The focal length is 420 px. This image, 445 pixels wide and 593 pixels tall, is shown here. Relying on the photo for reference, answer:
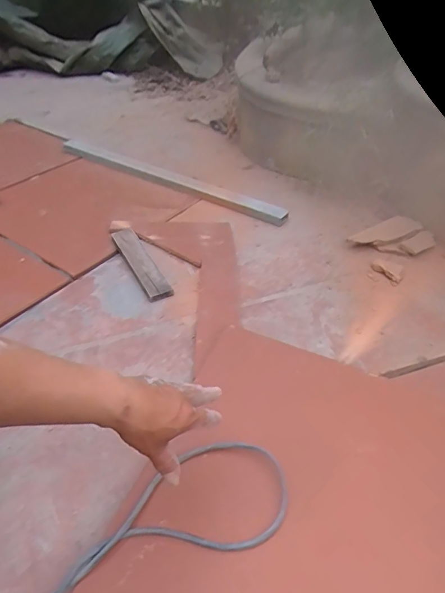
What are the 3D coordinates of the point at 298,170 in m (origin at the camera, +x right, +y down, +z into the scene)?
(0.235, -0.387, 1.295)

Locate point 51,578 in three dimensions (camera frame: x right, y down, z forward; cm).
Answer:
(-21.1, 34.9, 52.0)

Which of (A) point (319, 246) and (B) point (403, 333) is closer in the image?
(B) point (403, 333)

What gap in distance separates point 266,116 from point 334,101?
0.276 meters

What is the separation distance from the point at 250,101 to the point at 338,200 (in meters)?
0.519

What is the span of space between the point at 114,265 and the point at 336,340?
1.715 feet

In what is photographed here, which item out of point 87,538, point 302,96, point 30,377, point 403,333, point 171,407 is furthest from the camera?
point 302,96

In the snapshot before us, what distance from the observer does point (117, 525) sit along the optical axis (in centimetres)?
53.7

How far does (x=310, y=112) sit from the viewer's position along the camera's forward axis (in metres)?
1.213

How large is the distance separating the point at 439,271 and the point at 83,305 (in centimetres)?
82.1

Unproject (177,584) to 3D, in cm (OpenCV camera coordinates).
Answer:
(-5.4, 34.4, 50.2)

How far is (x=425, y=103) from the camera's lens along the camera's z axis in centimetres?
103.3

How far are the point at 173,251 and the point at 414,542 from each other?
724 mm

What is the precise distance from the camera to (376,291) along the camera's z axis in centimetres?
94.2

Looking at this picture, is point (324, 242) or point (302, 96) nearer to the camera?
point (324, 242)

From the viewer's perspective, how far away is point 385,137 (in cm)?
110.3

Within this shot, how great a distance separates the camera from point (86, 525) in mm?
564

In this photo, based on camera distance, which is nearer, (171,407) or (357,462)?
(171,407)

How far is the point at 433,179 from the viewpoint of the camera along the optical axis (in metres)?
1.084

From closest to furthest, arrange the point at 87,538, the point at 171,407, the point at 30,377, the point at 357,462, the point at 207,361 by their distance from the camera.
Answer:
the point at 30,377 < the point at 171,407 < the point at 87,538 < the point at 357,462 < the point at 207,361

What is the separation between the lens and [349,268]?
99.0cm

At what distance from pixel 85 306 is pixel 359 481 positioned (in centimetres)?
60.7

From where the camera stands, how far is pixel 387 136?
43.31 inches
